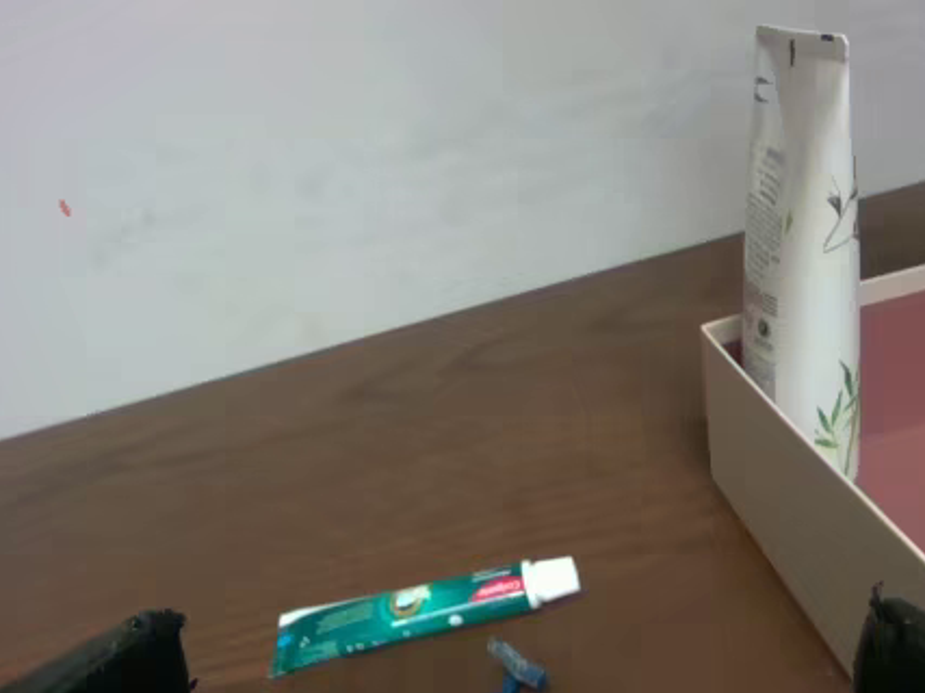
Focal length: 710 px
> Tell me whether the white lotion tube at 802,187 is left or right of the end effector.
I'm going with right.
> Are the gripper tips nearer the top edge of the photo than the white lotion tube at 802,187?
No.
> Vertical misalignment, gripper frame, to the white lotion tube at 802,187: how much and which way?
Go 3.0 cm up.
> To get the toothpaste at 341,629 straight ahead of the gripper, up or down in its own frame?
Shift down.
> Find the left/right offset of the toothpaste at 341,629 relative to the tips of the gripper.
Should be 7.6 cm to the left.
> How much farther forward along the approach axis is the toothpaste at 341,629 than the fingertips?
Approx. 17.0 cm.
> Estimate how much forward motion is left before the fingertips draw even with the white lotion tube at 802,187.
17.1 cm more.
